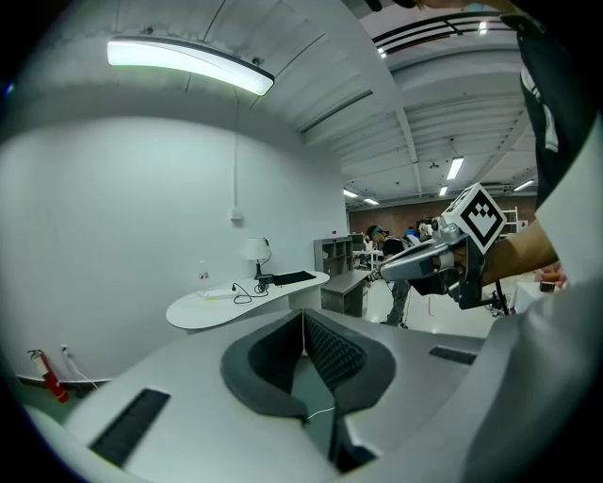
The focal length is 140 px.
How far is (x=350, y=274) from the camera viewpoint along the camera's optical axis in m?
2.133

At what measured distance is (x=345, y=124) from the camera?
1.348 m

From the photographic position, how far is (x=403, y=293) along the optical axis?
1.580 metres

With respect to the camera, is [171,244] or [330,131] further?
[330,131]

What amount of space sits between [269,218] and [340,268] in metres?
1.357

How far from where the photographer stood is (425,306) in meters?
1.884

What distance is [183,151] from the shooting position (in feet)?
2.692

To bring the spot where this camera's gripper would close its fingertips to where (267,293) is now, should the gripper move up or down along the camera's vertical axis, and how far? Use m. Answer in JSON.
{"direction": "down", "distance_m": 0.279}

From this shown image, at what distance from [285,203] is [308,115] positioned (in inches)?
46.32

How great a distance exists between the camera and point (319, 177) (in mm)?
1962

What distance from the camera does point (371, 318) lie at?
1933 mm

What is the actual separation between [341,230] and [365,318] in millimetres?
1474

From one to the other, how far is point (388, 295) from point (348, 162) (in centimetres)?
290.6

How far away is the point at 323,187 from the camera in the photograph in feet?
6.611

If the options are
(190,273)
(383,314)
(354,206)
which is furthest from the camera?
(354,206)

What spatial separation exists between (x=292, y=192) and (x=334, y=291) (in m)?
1.279

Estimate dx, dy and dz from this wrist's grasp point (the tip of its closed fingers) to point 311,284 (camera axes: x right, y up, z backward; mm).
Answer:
(62, -257, -883)

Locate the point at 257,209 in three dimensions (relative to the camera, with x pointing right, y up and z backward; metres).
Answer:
(-0.417, 0.299, -1.301)

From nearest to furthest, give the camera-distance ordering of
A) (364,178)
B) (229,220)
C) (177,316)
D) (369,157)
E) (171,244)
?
(177,316), (171,244), (229,220), (369,157), (364,178)

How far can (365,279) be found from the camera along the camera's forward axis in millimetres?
1963

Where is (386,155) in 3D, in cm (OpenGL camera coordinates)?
(162.9, 165.0, -224.1)

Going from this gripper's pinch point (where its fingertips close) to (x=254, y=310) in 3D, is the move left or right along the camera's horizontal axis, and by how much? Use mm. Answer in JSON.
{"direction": "left", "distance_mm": 252}

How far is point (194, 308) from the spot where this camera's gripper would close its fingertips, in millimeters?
871

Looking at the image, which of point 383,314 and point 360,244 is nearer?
point 383,314

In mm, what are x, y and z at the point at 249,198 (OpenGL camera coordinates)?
(-485, 396, -1242)

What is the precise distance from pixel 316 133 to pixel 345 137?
63.0 cm

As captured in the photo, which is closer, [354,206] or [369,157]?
[369,157]
